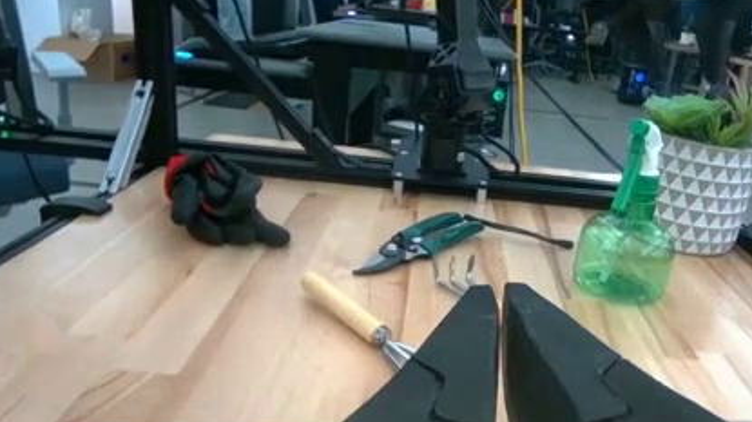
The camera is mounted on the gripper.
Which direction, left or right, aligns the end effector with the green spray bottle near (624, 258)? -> Right.
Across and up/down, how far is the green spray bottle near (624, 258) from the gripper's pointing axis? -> Right by 14.4 centimeters; down by 16.2 centimeters.
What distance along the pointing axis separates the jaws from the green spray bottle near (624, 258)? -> 36.4 centimeters.
